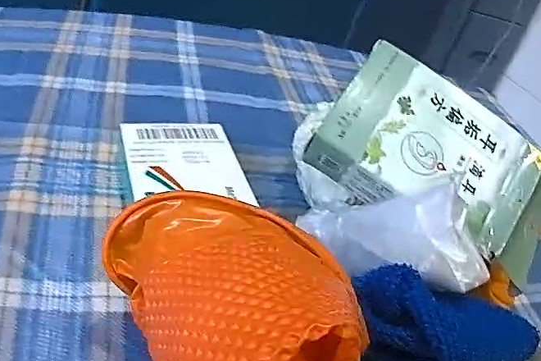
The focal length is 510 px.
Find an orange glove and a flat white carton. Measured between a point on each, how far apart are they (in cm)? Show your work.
Orange glove: at (240, 343), depth ≈ 8.2 cm
Flat white carton: at (183, 162), depth ≈ 20.7 cm
Offset across the image ≈ 6.0 cm
Depth offset = 20.7 - 8.2 = 12.5 cm
Straight-line distance = √(offset across the image² + depth offset²) = √(6.0² + 12.5²) = 13.9 cm
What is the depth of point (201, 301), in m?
0.095
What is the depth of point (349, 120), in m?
0.181
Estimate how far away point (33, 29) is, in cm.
30.1
